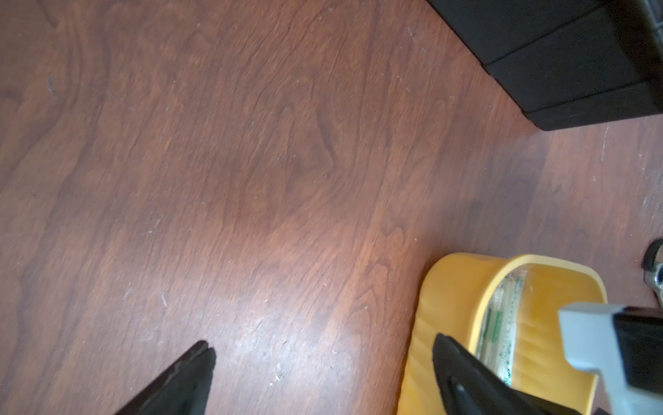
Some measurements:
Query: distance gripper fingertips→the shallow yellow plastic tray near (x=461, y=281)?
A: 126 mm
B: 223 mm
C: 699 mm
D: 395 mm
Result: A
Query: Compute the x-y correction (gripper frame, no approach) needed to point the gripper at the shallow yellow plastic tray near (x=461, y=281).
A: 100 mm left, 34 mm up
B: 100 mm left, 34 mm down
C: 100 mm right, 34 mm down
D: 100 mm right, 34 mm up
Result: C
